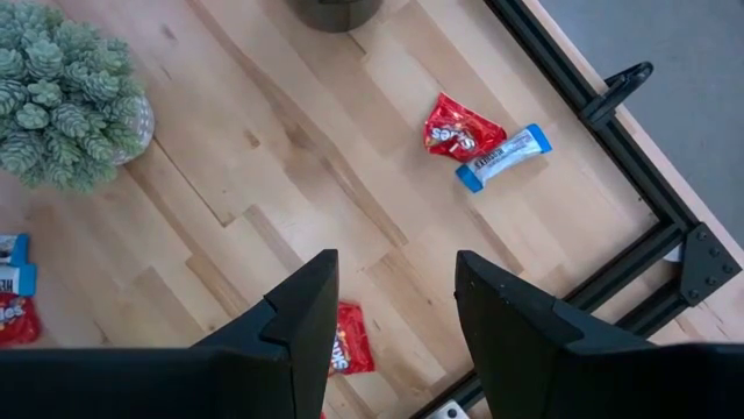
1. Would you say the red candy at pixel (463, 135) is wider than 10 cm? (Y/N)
N
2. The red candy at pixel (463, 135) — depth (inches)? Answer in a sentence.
The red candy at pixel (463, 135) has a depth from the camera of 15 in.
